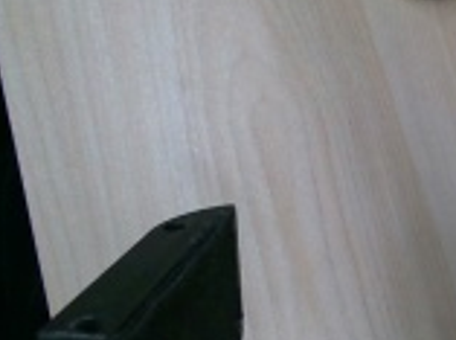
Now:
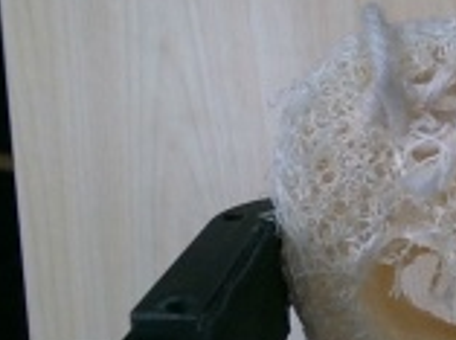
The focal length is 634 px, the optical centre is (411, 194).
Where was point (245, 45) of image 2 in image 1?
out of view
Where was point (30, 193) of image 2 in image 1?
out of view
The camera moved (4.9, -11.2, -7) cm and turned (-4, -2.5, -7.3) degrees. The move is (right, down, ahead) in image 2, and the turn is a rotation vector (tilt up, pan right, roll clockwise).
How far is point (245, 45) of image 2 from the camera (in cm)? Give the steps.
In image 1: out of view, so can't triangulate
Estimated depth ≈ 25.6 cm
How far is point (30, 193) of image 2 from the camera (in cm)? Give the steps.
In image 1: out of view, so can't triangulate
Estimated depth ≈ 25.7 cm
